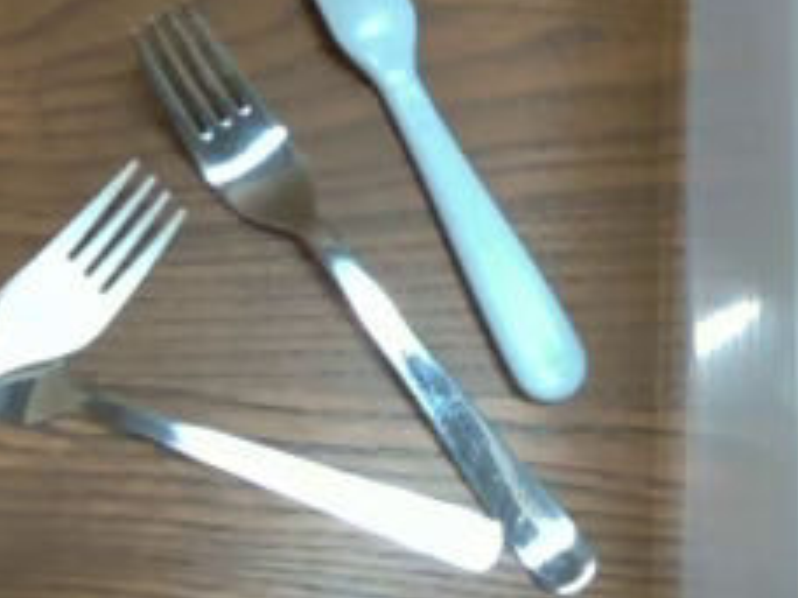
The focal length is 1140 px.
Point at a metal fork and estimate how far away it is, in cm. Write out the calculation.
Position in the image: (243, 148)
Edge pixels: (147, 26), (579, 589)
Size in the image = sqrt((579 - 147)^2 + (589 - 26)^2) = 710 px
Physical size ≈ 19.9 cm
Depth = focal length * physical size / size in the image = 1140 * 19.9 / 710 = 32.0 cm
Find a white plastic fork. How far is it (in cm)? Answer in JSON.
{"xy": [71, 288], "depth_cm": 30.4}
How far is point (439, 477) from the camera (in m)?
0.31
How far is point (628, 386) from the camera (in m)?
0.32
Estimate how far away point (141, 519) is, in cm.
29.5
